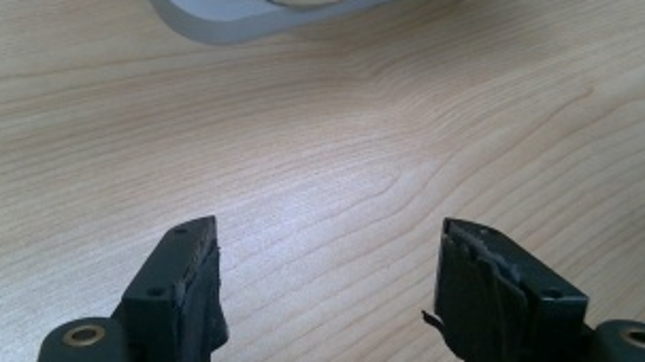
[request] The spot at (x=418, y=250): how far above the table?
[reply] ~0.0 centimeters.
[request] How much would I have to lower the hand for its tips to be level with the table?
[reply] ~4.8 centimeters.
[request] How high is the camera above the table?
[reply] ~14.4 centimeters.
